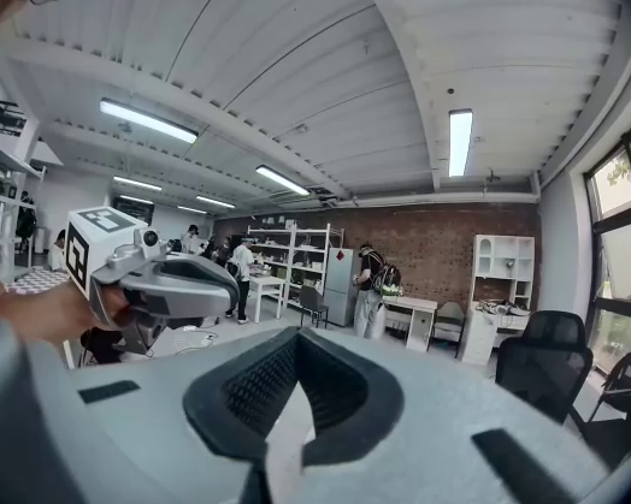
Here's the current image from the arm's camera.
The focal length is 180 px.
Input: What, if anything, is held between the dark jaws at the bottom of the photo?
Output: No object is clearly visible between the jaws.
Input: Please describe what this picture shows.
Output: The picture shows a wide-angle view of a workshop-like room with several people, shelves, desks and chairs, with gripper jaws in the foreground and a handheld device bearing black-and-white markers on the left.
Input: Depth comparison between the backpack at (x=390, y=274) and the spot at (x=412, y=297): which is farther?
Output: spot at (x=412, y=297)
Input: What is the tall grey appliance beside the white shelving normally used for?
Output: It appears to be a refrigerator, which is normally used to keep food and drinks cold.
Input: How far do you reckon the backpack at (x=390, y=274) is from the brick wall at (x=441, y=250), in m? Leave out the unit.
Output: 1.45
